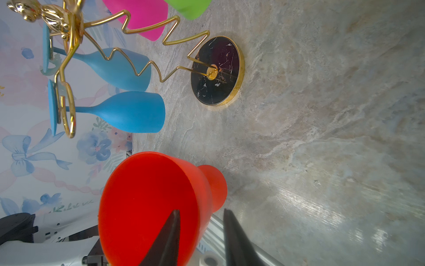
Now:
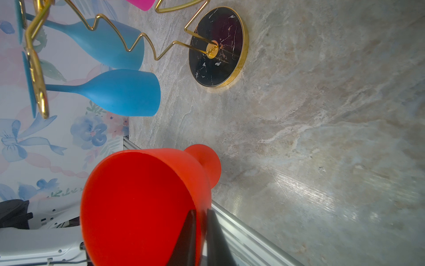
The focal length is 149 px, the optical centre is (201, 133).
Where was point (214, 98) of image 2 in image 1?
[214, 115]
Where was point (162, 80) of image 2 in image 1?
[166, 98]
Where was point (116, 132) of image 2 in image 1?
[120, 147]
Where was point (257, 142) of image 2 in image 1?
[256, 156]
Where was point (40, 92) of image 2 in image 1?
[71, 116]
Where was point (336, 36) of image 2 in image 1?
[321, 63]
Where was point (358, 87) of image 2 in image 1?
[343, 107]
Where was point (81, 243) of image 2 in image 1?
[83, 257]
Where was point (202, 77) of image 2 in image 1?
[203, 97]
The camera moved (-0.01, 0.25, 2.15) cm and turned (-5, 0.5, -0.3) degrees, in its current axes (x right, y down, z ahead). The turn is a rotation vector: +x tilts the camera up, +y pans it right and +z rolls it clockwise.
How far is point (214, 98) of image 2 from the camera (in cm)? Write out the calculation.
Match in image 1: (214, 115)
Lens distortion: small
Corrected for the turn = (214, 115) rotated by (5, -0.5, 0.3) degrees = (213, 102)
Disparity in y = 102 − 98 = 4 px, too small to triangulate
Estimated depth ≈ 37.5 cm
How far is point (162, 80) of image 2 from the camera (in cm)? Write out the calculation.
Match in image 1: (166, 98)
Lens distortion: small
Corrected for the turn = (166, 98) rotated by (5, -0.5, 0.3) degrees = (164, 84)
Disparity in y = 84 − 80 = 4 px, too small to triangulate
Estimated depth ≈ 50.7 cm
